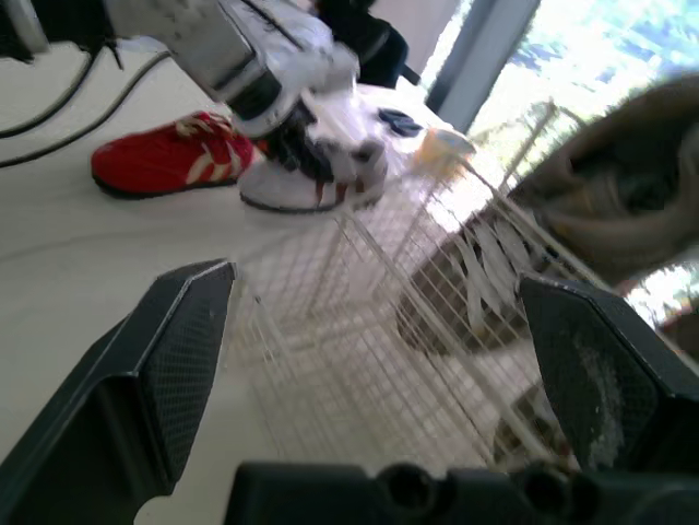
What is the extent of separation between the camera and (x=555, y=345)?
0.08 m

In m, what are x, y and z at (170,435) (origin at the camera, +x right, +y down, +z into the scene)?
(-0.028, 0.027, 0.067)

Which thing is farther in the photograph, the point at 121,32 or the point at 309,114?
the point at 309,114

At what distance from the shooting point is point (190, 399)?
7.4 cm

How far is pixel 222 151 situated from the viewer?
0.42 m

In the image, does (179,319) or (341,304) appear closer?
(179,319)

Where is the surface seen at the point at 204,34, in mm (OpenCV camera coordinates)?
(-97, -150, 280)

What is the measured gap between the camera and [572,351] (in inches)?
3.05

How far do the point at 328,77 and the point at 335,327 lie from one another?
21.3cm

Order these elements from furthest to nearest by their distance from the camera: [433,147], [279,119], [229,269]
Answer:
[433,147], [279,119], [229,269]

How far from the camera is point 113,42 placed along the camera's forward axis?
276 mm

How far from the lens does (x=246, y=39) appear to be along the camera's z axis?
29.1cm

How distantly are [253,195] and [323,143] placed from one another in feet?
0.28

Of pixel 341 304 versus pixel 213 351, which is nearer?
pixel 213 351

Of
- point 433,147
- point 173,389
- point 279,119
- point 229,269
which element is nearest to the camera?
point 173,389

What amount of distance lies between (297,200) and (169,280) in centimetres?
33.6

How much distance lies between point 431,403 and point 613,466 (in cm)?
28.2

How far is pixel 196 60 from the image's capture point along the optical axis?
0.950ft

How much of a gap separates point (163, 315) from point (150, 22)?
0.896ft

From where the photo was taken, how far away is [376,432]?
0.996ft

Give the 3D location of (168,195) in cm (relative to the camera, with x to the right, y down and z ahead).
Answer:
(-18.5, -6.8, 42.9)

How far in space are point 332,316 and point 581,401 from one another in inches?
11.84

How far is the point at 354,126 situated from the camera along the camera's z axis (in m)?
0.69
